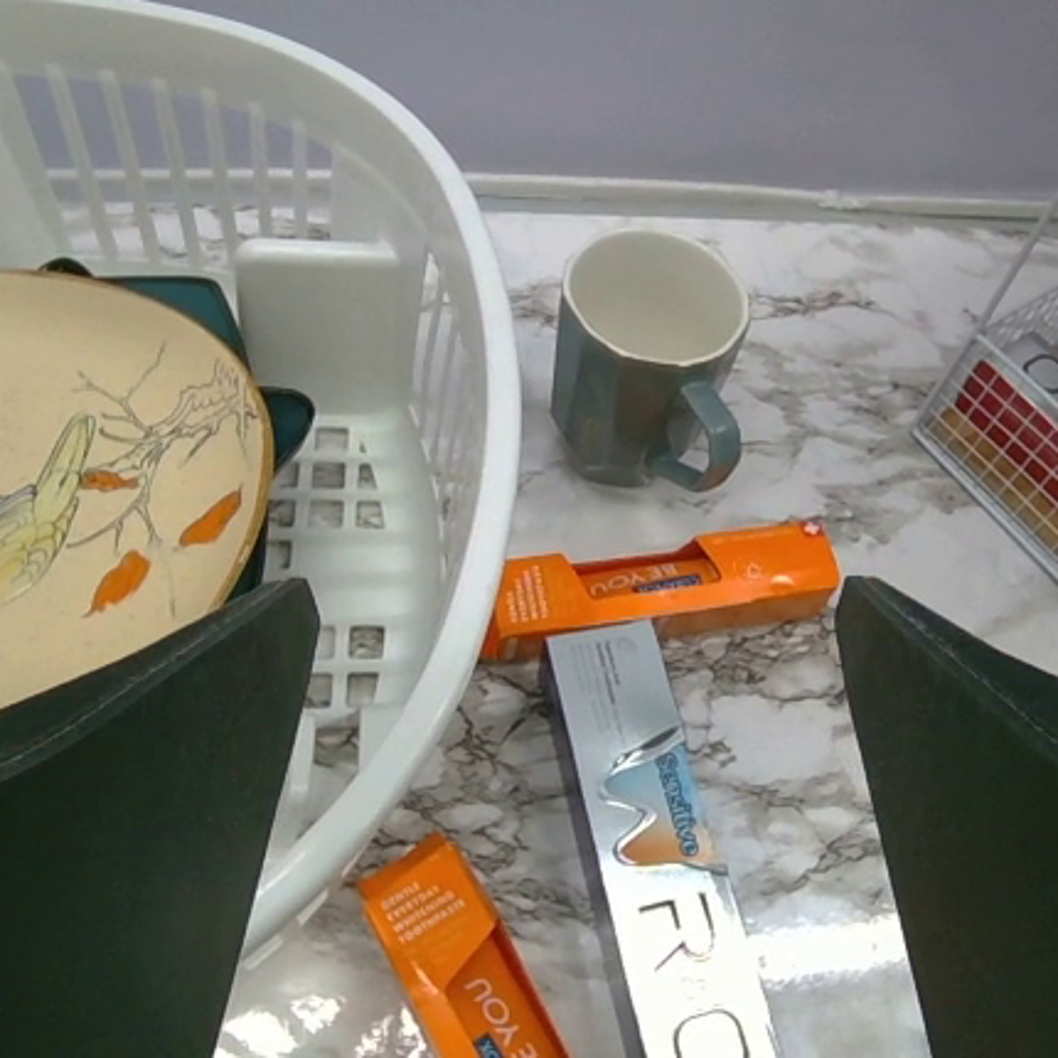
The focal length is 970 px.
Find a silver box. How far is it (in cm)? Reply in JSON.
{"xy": [685, 965], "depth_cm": 33.7}
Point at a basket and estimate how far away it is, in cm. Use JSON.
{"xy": [1, 124], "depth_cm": 42.7}
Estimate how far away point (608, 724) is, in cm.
38.3
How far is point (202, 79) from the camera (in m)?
0.41
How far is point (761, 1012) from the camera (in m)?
0.33
